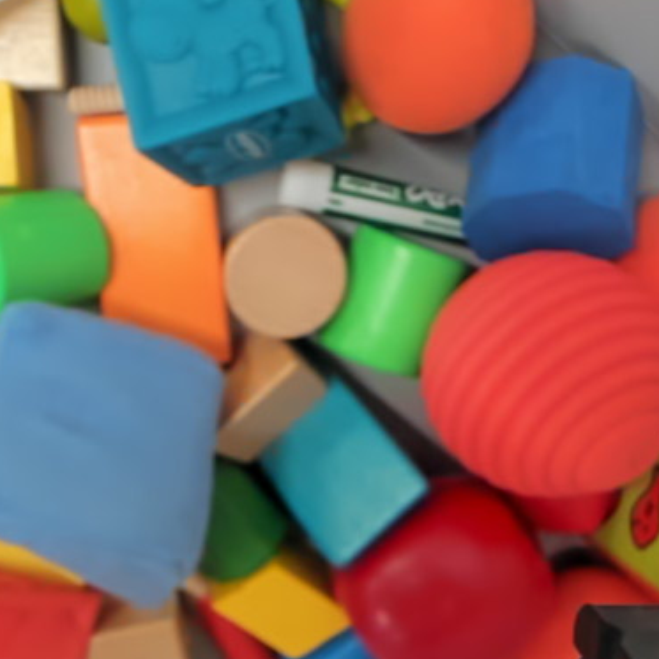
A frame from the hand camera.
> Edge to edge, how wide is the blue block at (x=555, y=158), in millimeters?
52 millimeters
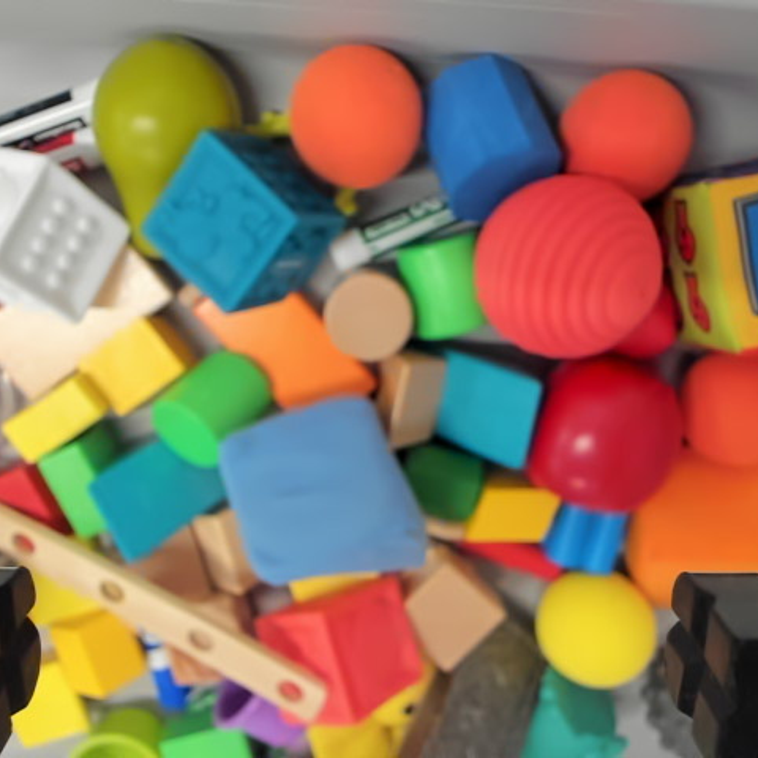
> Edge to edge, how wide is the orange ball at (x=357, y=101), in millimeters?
57 millimeters
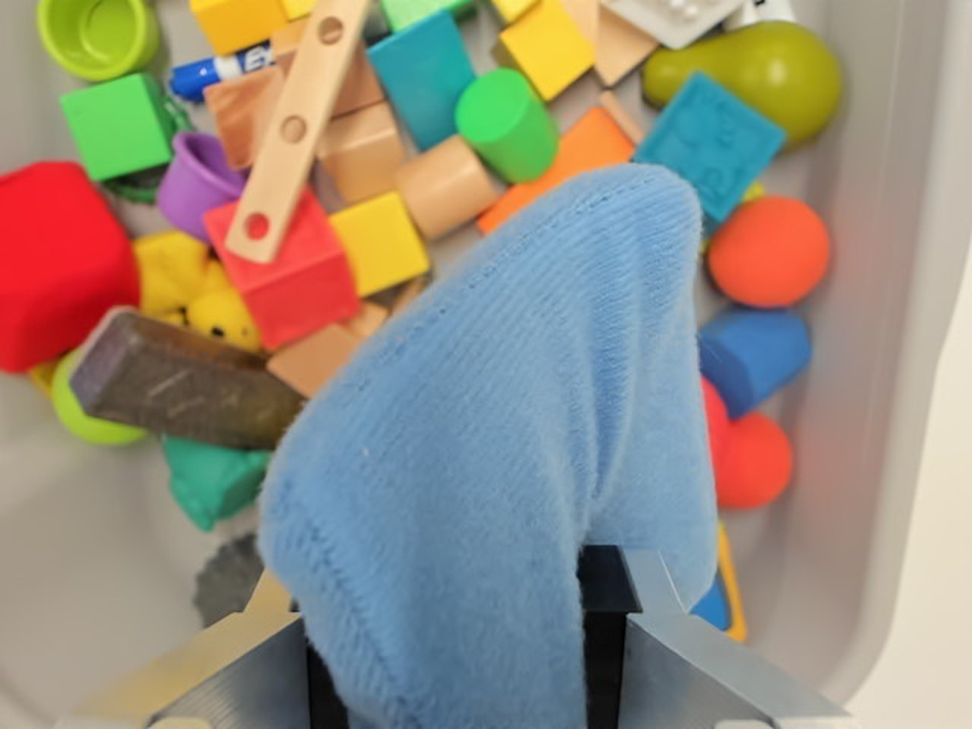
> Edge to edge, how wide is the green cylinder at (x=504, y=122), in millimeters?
41 millimeters
